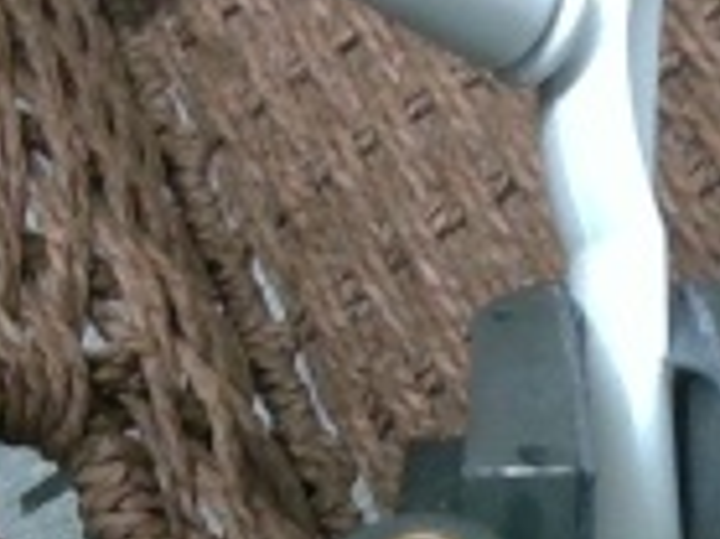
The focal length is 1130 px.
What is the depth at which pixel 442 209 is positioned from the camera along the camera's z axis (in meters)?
0.222

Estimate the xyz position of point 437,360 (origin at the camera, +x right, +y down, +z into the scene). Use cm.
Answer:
(1.5, 1.7, 21.3)

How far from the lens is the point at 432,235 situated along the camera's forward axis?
0.221 metres

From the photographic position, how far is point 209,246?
0.789 ft

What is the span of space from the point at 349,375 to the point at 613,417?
0.418ft

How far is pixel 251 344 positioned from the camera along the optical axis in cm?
22.9

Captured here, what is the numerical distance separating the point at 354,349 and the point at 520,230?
4.0 cm

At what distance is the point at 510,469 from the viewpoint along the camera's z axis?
0.077m

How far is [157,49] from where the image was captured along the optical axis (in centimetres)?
26.5

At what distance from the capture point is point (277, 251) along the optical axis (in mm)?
234

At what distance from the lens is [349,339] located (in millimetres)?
222

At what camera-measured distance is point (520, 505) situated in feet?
0.250

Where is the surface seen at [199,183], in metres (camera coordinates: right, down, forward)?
(-0.033, -0.018, 0.247)

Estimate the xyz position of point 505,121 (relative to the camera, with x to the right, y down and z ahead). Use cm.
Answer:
(3.0, -2.9, 22.3)
